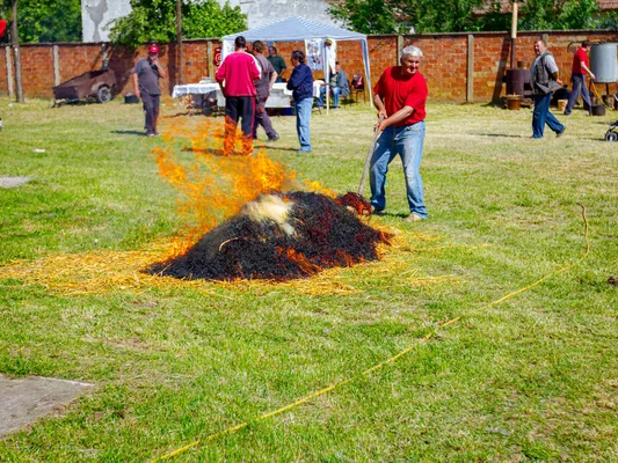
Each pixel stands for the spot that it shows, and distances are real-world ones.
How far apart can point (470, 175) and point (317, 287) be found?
6.81 m

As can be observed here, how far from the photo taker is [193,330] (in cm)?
564

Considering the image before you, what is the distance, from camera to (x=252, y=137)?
15.9 metres

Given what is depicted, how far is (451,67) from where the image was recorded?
29867mm

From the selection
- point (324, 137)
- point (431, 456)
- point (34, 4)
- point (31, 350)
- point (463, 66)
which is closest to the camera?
point (431, 456)

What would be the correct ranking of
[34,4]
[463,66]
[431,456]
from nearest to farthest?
[431,456] → [463,66] → [34,4]

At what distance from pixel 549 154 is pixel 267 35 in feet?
46.7

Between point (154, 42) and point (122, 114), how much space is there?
319 inches

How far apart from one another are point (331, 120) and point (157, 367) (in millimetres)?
19823

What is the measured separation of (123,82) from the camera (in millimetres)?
35036

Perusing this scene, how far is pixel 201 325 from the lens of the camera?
18.7 feet

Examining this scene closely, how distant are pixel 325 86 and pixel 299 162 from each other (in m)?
14.3

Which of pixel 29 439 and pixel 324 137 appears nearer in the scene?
pixel 29 439

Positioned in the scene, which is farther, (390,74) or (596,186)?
(596,186)

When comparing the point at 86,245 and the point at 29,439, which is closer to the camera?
the point at 29,439

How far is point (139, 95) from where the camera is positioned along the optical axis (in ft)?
63.2

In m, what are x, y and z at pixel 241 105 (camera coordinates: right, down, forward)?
(-1.25, -2.33, 15.55)

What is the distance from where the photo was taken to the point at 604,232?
8.73 metres

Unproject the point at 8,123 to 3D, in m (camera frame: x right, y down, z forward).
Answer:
(-8.82, -3.18, 24.61)

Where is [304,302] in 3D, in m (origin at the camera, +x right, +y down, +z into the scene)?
(-0.03, 0.53, 6.29)

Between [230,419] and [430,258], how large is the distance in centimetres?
380

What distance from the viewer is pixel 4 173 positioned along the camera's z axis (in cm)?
1339

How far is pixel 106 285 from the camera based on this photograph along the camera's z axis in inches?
267
